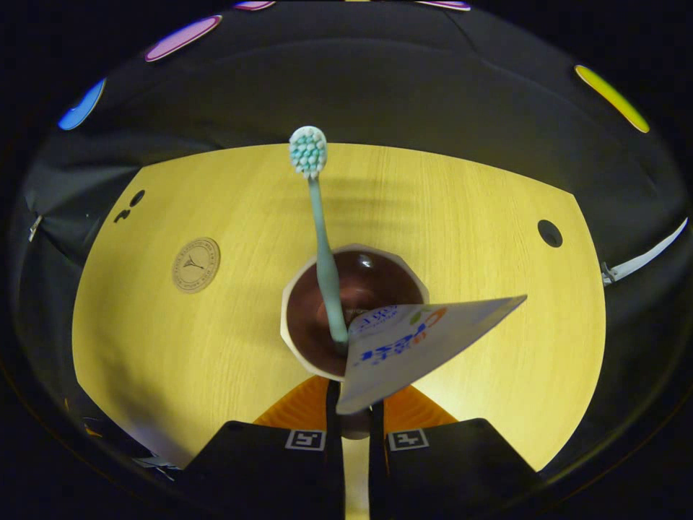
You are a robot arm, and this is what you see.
The photo places the wooden table at (177, 347) at a depth of 9.5 in.
The scene depth at the white toothpaste tube at (408, 347) is 2.8 in.
The z-distance from the camera to the spot at (494, 275) is 9.8 in.
Given the spot at (327, 422) and the coaster at (196, 264), the farther one from the lens is the coaster at (196, 264).
Of the spot at (376, 379) and the spot at (362, 148), the one sitting further away is the spot at (362, 148).
